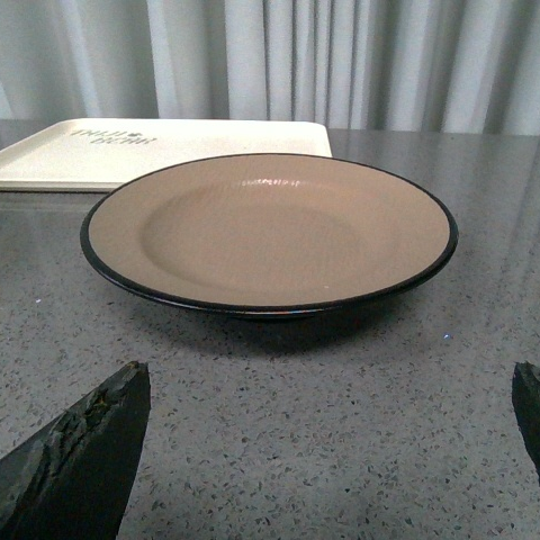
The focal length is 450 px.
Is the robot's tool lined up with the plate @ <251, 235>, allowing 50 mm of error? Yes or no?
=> no
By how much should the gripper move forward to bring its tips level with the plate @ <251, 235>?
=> ~216 mm
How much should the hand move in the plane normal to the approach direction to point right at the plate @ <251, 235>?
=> left: 33 mm, down: 66 mm
